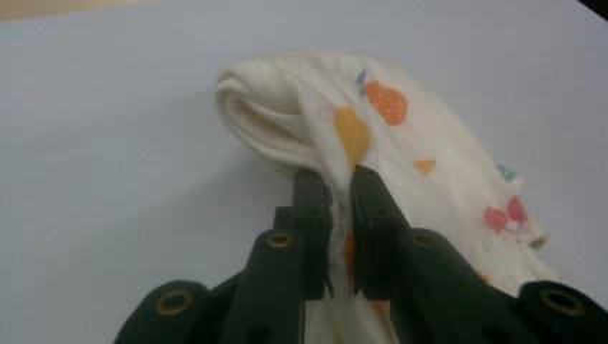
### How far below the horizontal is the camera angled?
roughly 57°

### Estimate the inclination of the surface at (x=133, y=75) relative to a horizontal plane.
roughly 0°

